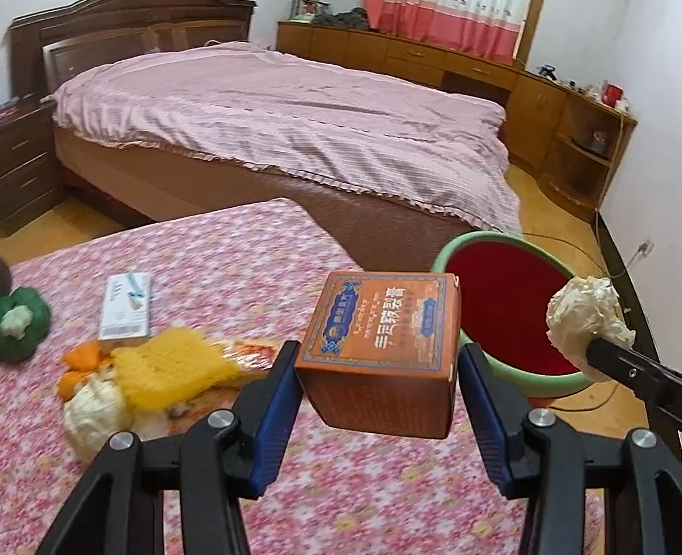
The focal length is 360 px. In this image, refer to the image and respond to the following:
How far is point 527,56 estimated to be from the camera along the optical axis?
7.963 feet

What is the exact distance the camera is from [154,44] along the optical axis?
1691 millimetres

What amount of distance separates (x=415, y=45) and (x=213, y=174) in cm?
250.1

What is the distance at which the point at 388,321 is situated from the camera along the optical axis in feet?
0.360

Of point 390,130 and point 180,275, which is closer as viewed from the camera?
point 180,275

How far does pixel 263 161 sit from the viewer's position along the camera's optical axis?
34.44 inches

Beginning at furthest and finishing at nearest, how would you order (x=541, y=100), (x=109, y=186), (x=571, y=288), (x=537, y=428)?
1. (x=541, y=100)
2. (x=109, y=186)
3. (x=571, y=288)
4. (x=537, y=428)

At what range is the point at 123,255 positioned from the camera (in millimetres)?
373

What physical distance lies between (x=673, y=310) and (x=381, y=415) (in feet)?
4.852

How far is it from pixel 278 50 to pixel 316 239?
11.149 ft

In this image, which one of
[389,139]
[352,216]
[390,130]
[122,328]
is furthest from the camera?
[390,130]

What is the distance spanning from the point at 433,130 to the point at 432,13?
2.430m

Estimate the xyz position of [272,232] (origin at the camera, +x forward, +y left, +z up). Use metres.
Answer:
(0.448, 0.087, 0.056)

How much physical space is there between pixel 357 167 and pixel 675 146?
1.580 m

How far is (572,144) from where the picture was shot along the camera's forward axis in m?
1.937

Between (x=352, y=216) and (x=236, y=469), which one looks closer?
(x=236, y=469)

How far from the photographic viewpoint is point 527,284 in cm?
47.2

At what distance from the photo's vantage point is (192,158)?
91.9cm

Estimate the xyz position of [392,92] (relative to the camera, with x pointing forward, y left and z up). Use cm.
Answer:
(162.0, -23.9, 93.0)

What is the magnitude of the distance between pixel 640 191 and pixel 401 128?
1.413 m

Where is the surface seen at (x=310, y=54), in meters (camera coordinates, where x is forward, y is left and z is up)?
(2.902, 0.350, 2.071)

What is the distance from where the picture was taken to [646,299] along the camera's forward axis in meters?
1.135

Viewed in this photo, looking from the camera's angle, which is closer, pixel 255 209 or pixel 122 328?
pixel 122 328
